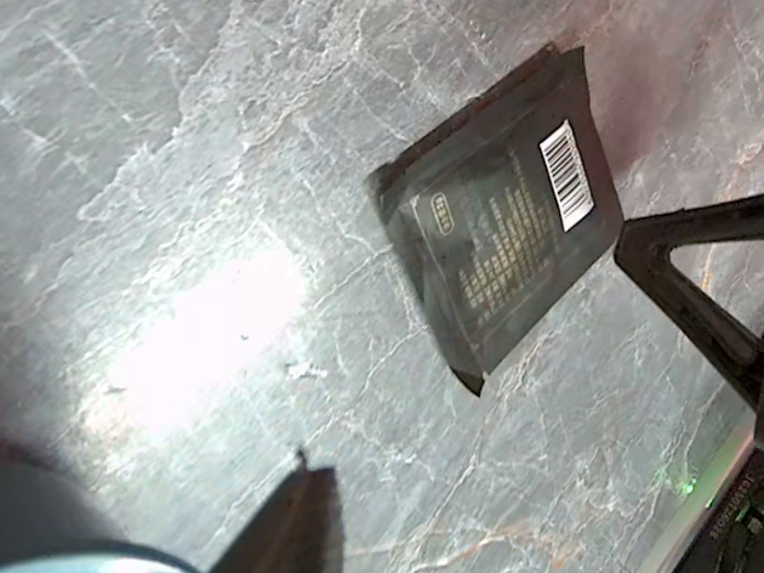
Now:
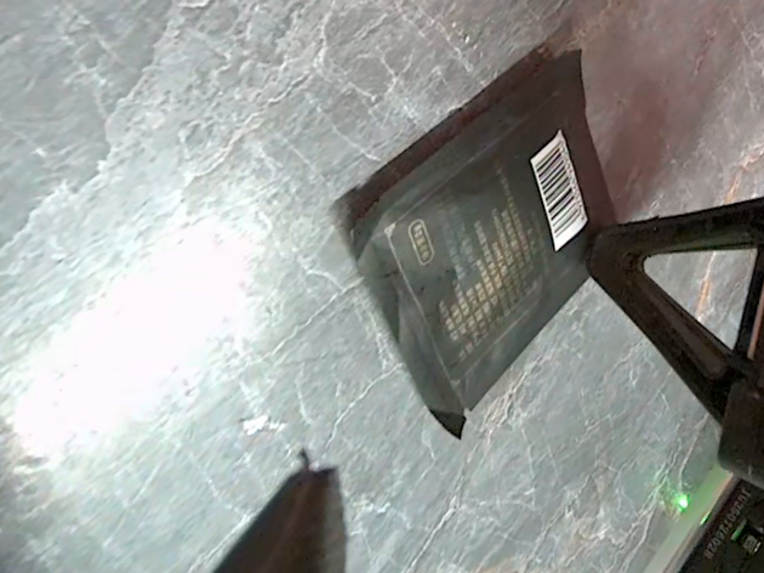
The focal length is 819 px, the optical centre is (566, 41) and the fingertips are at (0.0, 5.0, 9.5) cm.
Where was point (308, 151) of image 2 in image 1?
[345, 129]
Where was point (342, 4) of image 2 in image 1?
[375, 1]
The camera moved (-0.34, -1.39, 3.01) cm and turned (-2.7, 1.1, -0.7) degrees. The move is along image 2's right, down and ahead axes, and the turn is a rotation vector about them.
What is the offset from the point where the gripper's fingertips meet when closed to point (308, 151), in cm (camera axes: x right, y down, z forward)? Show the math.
Match in image 1: (345, 129)
Lens distortion: small
Without the rotation = (345, 129) rotated by (2.7, -1.1, 0.7) degrees = (328, 88)
Parallax in y = 88 - 151 = -63 px
Pixels from centre = 88 - 41 = 47 px
Depth = (focal length * move down - pixels from centre * move ahead) / parallax = (819 * (-1.39) - 47 * 3.01) / (-63) = (-1138.41 - 141.47) / (-63) = -1279.88 / (-63) = 20.3 cm
Right of the camera = (x - centre x) * depth / focal length = (308 - 566) * 20.3 / 819 = -6.4 cm
Down from the camera = (y - centre y) * depth / focal length = (151 - 41) * 20.3 / 819 = 2.7 cm
From the fingertips = (right, down, depth) - fingertips = (-6.4, 2.7, 20.3) - (0.0, 5.0, 9.5) = (-6.4, -2.3, 10.8) cm
Between the fingers? no
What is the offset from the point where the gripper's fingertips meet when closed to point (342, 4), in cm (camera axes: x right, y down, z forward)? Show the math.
Match in image 1: (375, 1)
Lens distortion: small
Without the rotation = (375, 1) rotated by (2.7, -1.1, 0.7) degrees = (358, -41)
Parallax in y = -41 - 4 = -45 px
Pixels from centre = -41 - 41 = -82 px
Depth = (focal length * move down - pixels from centre * move ahead) / parallax = (819 * (-1.39) - (-82) * 3.01) / (-45) = (-1138.41 - (-246.82)) / (-45) = -891.59 / (-45) = 19.8 cm
Right of the camera = (x - centre x) * depth / focal length = (342 - 566) * 19.8 / 819 = -5.4 cm
Down from the camera = (y - centre y) * depth / focal length = (4 - 41) * 19.8 / 819 = -0.9 cm
From the fingertips = (right, down, depth) - fingertips = (-5.4, -0.9, 19.8) - (0.0, 5.0, 9.5) = (-5.4, -5.9, 10.3) cm
Between the fingers? no
